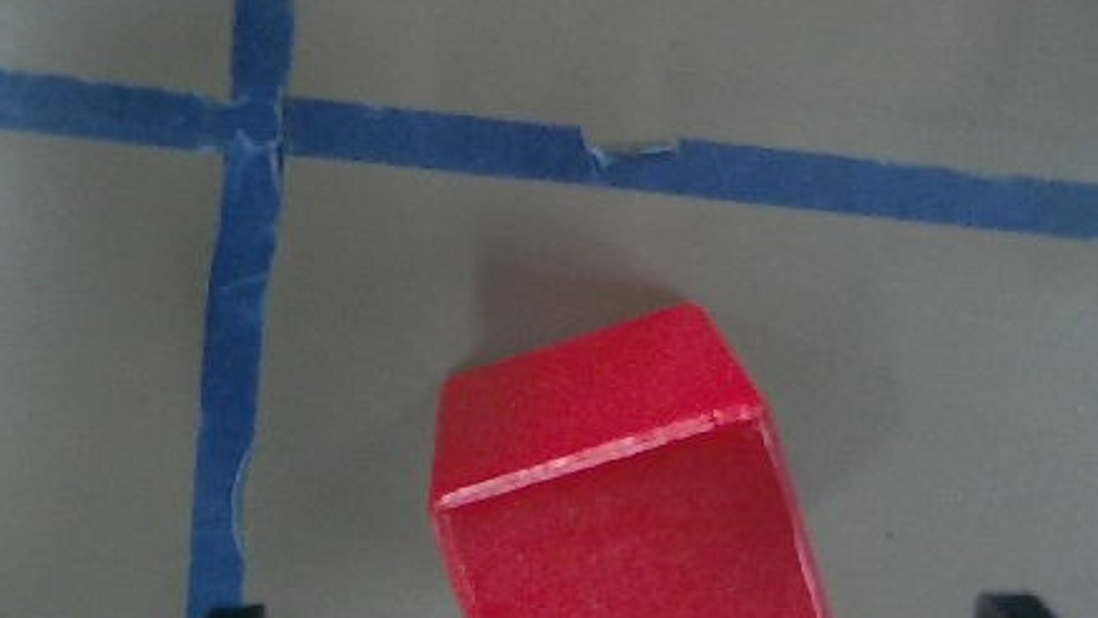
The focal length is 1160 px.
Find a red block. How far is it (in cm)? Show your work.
Position in the image: (619, 521)
Edge pixels: (458, 596), (792, 493)
Span in pixels = √((792 - 458)² + (596 - 493)²) = 350 px
Physical span ≈ 4.8 cm
Distance = focal length × physical span / span in pixels = 1160 × 4.8 / 350 = 15.9 cm
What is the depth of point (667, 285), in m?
0.21
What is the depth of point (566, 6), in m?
0.20
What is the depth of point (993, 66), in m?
0.20
